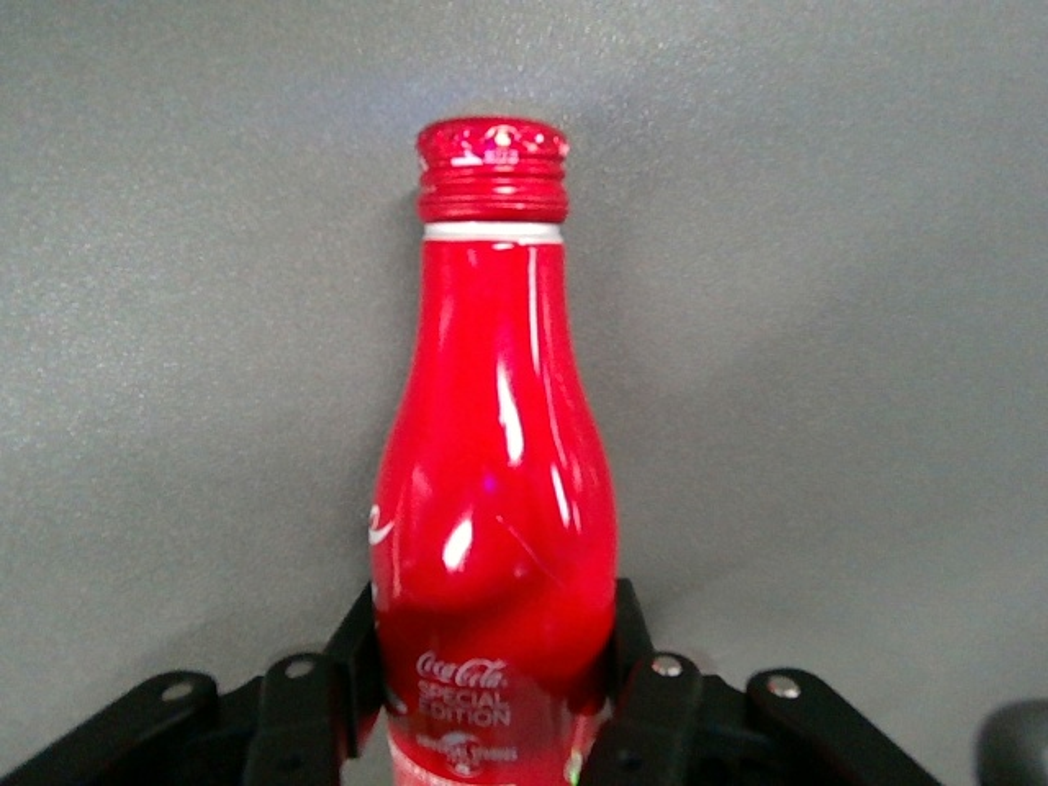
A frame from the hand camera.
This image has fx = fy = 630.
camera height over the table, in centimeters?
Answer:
The lens's height over the table is 14.6 cm.
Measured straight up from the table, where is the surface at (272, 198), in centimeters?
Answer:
The surface at (272, 198) is 0.0 cm above the table.
